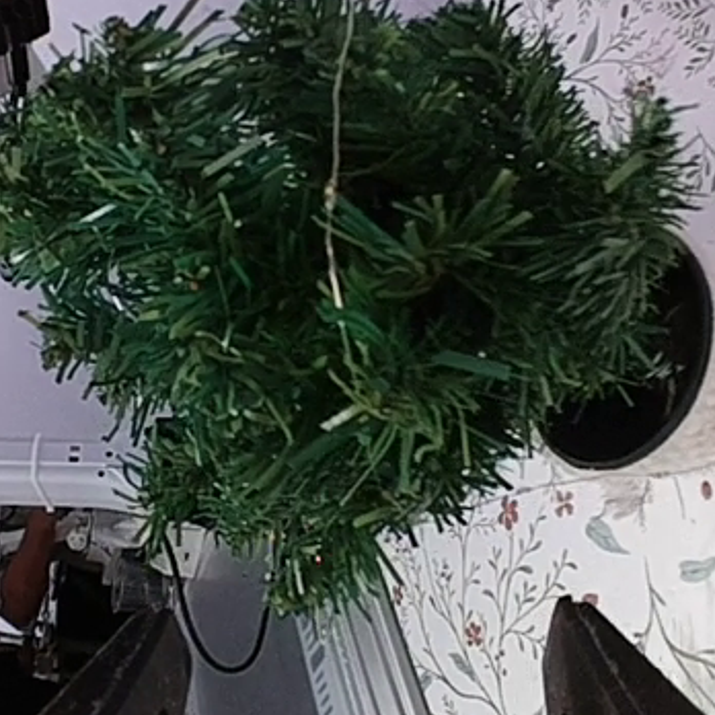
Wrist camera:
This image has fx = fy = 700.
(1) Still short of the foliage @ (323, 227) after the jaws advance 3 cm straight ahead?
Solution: Yes
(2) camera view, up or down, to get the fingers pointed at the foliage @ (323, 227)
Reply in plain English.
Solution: In this camera frame, the fingers aim at the foliage @ (323, 227) once they move up.
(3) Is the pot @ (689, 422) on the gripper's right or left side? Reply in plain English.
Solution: With respect to the fingers, the pot @ (689, 422) is located on the right.
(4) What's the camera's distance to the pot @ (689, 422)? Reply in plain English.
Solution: Along the camera's viewing axis, the pot @ (689, 422) is 21.4 cm out.
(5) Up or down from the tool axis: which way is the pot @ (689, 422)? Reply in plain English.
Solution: In the gripper frame, the vertical direction toward the pot @ (689, 422) is down.
